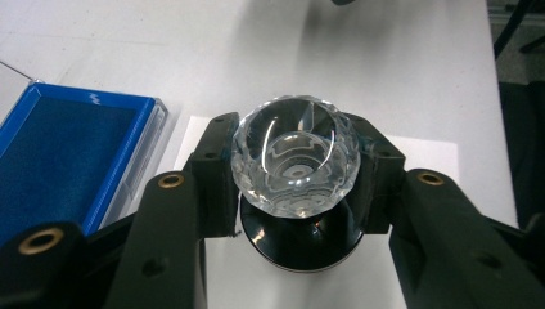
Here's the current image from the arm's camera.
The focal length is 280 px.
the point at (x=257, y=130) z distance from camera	4 in
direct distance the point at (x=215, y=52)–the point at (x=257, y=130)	5 in
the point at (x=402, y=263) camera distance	3 in
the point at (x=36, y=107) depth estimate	6 in
